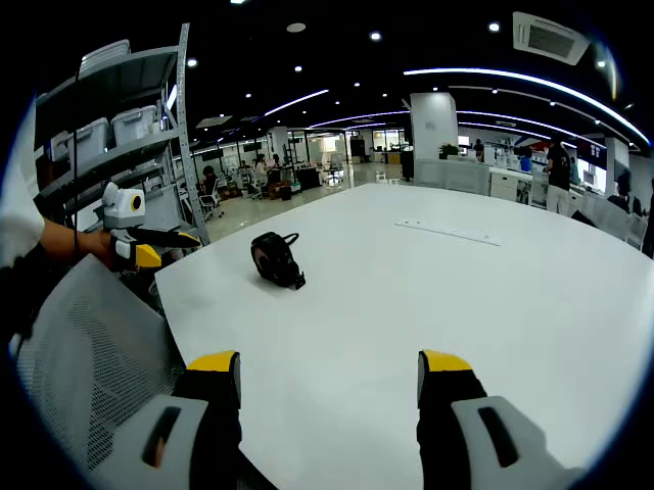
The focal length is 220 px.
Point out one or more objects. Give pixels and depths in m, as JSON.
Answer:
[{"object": "tape measure", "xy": [275, 257], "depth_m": 0.346}]

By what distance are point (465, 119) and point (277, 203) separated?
599.9 centimetres

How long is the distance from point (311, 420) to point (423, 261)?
33.4cm

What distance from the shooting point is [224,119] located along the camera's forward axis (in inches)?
170.30

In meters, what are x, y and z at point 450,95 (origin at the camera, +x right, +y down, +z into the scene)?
(2.988, -3.944, 3.702)

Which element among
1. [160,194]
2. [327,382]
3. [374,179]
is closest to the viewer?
[327,382]

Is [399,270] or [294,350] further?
[399,270]

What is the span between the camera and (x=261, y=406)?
170mm

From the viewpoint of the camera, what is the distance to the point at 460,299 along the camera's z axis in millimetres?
278

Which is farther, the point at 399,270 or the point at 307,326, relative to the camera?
the point at 399,270

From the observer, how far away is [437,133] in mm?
4274

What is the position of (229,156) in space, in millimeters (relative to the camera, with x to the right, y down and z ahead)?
(-2829, -2685, 5130)

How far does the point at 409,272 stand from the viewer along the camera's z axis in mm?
363

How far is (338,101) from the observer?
488.0cm

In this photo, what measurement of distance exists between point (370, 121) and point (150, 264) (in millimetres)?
6324

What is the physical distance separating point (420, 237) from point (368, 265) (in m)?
0.18

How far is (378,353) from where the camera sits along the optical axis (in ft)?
0.73

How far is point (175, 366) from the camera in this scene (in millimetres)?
226
